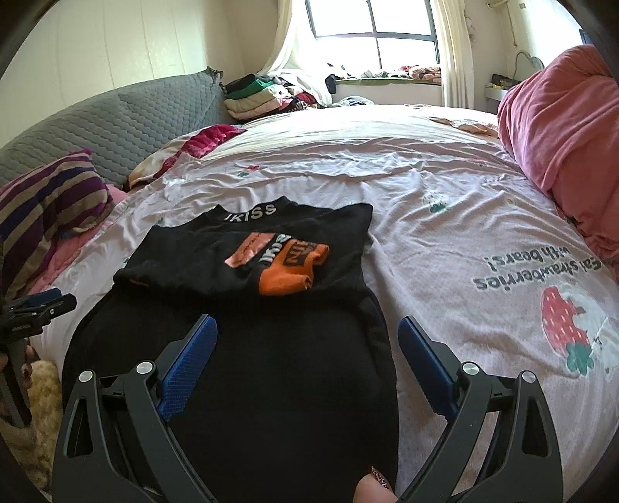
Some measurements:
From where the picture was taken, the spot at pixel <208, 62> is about 63 inches away.
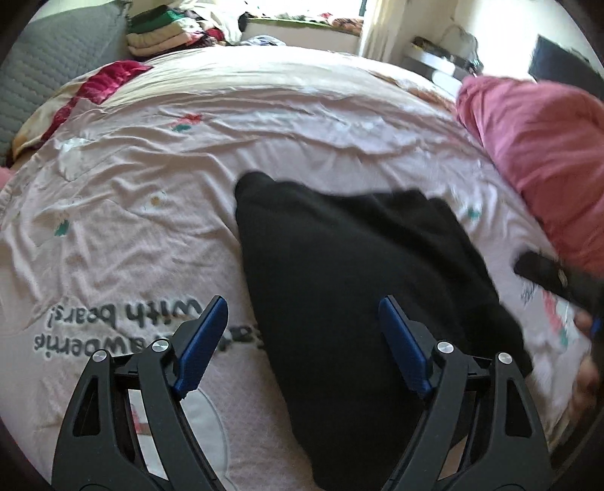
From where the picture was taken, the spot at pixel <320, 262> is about 6 inches away.
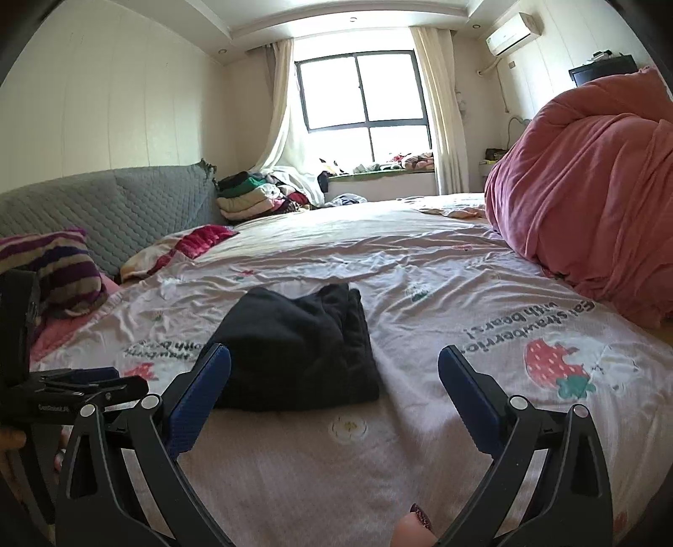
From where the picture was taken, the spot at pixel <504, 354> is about 10 inches away.
